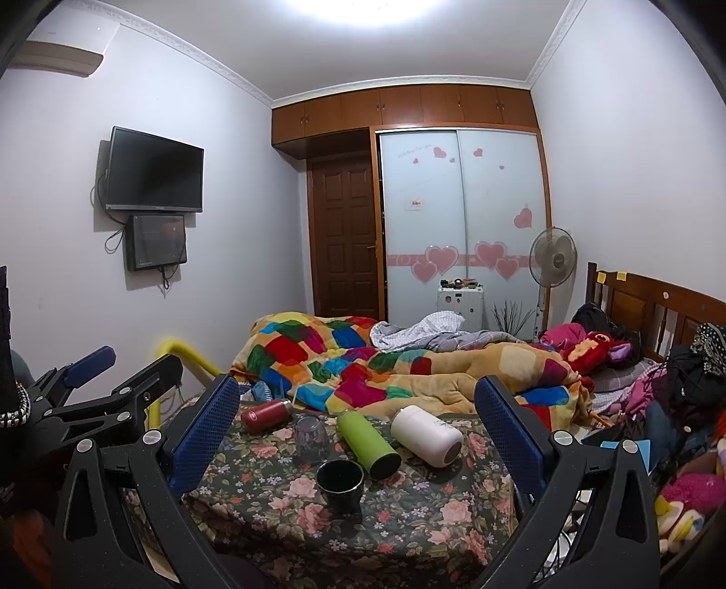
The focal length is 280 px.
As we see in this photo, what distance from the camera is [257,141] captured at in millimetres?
2175

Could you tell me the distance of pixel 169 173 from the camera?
4.007ft

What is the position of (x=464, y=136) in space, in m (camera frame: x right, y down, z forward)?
(0.953, -1.409, 1.991)

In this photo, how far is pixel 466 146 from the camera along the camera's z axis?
2.010m

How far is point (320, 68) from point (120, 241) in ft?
6.581

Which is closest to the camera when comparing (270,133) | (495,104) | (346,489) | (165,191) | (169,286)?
(346,489)

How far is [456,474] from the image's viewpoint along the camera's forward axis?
420 millimetres

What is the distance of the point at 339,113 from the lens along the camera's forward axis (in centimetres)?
219.5

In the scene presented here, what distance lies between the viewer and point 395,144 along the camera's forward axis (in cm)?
218.0

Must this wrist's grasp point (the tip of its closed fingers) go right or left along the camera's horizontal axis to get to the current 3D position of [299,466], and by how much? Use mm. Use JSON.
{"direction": "left", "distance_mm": 110}

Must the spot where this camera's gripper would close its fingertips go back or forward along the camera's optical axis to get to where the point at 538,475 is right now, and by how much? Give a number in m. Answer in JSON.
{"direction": "back", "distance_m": 0.066}

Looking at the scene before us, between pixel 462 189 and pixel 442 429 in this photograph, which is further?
pixel 462 189

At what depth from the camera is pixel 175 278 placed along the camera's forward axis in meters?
1.435

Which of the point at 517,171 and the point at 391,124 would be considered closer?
the point at 517,171

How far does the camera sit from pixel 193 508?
0.366m

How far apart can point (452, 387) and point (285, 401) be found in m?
0.518

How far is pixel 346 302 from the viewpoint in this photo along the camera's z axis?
3.245 m

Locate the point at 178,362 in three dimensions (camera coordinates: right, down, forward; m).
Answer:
(-0.107, 0.038, 0.144)

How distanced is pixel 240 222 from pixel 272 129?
3.774 ft

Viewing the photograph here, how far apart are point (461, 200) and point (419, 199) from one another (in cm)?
35.6

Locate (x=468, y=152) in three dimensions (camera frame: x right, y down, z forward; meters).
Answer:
(0.973, -1.262, 2.017)

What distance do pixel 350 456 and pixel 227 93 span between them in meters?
2.489

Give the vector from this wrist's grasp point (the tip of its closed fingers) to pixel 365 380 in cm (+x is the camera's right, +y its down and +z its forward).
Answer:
(3.9, 24.6, 82.6)

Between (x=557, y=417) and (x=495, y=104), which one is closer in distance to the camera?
(x=557, y=417)

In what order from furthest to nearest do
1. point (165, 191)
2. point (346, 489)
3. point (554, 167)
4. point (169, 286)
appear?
1. point (554, 167)
2. point (169, 286)
3. point (165, 191)
4. point (346, 489)

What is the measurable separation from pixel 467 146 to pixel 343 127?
3.657 feet

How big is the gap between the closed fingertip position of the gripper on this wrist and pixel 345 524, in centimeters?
38.5
